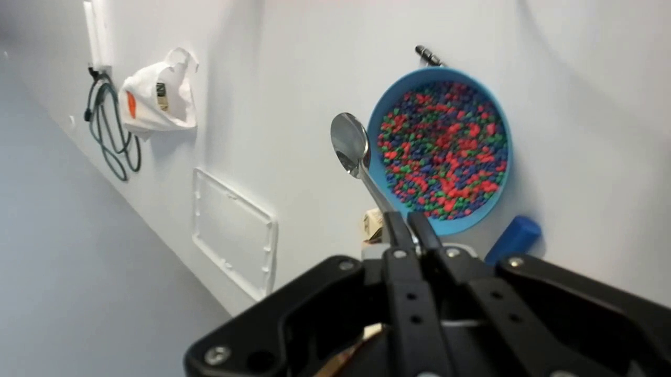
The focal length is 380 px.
- the cereal @ 446,152/the spot at pixel 266,303 closer to camera: the spot at pixel 266,303
- depth separation the spot at pixel 3,250 to the spot at pixel 103,192: 41 centimetres
- lens-to-spot at pixel 185,342 distance: 87 centimetres
- camera-to-spot at pixel 179,291 distance: 102 centimetres
